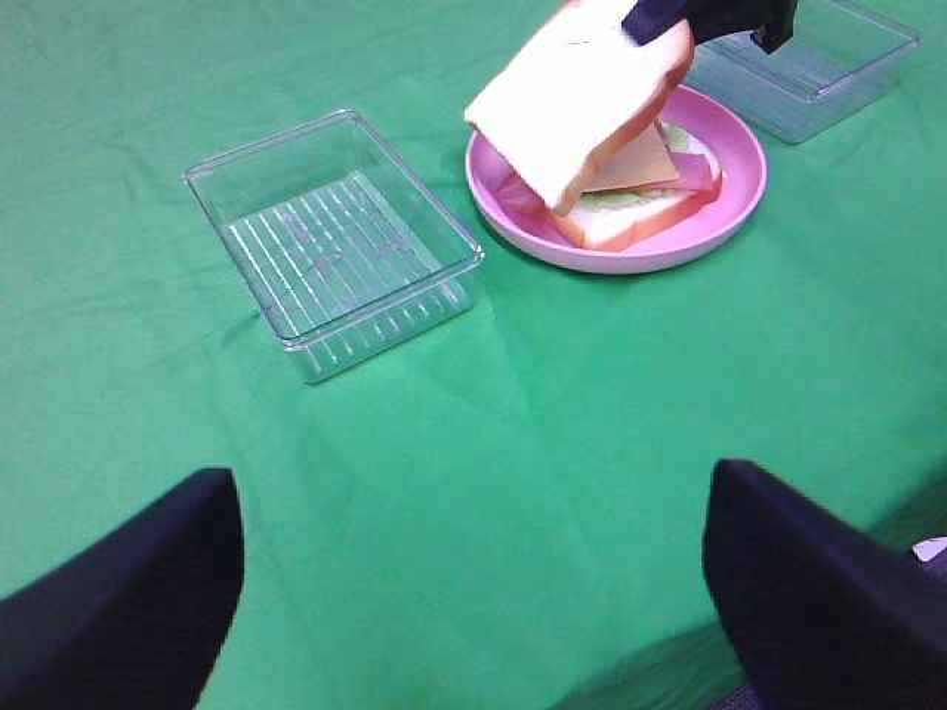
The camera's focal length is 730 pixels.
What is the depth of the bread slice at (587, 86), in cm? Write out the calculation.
Real size ~ 8.8 cm
Opposite edges: (535, 36), (638, 134)
Size in the image = sqrt((638 - 535)**2 + (134 - 36)**2) = 142 px
Distance = focal length * real size / size in the image = 730 * 8.8 / 142 = 45.2 cm
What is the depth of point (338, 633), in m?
0.348
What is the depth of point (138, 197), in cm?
56.8
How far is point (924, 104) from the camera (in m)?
0.594
